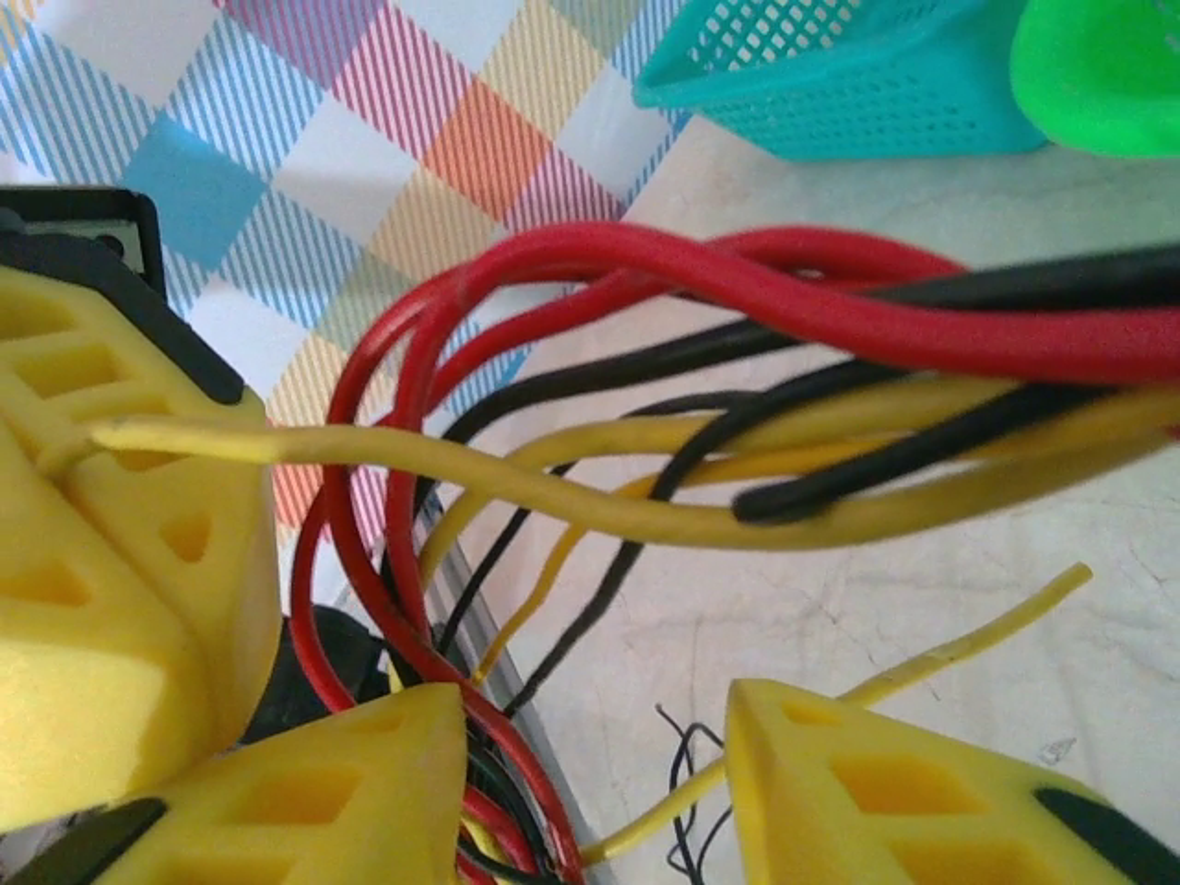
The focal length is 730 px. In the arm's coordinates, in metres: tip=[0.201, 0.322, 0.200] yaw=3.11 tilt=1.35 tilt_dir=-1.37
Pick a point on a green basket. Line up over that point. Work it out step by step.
Green basket: pixel (1096, 63)
Where the gripper would land: (593, 718)
Offset right in the picture ≈ 0.120 m
Offset up in the picture ≈ 0.190 m
Picture right, in the arm's axes = (cos(yaw), sin(yaw)) = (cos(3.11), sin(3.11)) = (-1.000, 0.032)
Picture up, in the arm's axes = (-sin(yaw), cos(yaw)) = (-0.032, -1.000)
Move = offset right × picture right + offset up × picture up = 0.120 × (-1.000, 0.032) + 0.190 × (-0.032, -1.000) = (-0.126, -0.186) m
New position = tip + move = (0.201, 0.322) + (-0.126, -0.186) = (0.075, 0.136) m
Length of the move = √((-0.126)² + (-0.186)²) = 0.225 m
Already lined up (within 0.02 m)? 0.225 ≥ 0.02, so no
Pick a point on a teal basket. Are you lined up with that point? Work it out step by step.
Teal basket: pixel (814, 78)
Where the gripper would land: (593, 718)
Offset right in the picture ≈ 0.058 m
Offset up in the picture ≈ 0.282 m
Picture right, in the arm's axes = (cos(yaw), sin(yaw)) = (cos(3.11), sin(3.11)) = (-1.000, 0.032)
Picture up, in the arm's axes = (-sin(yaw), cos(yaw)) = (-0.032, -1.000)
Move = offset right × picture right + offset up × picture up = 0.058 × (-1.000, 0.032) + 0.282 × (-0.032, -1.000) = (-0.067, -0.280) m
New position = tip + move = (0.201, 0.322) + (-0.067, -0.280) = (0.134, 0.042) m
Length of the move = √((-0.067)² + (-0.280)²) = 0.288 m
Lined up (within 0.02 m)? 0.288 ≥ 0.02, so no
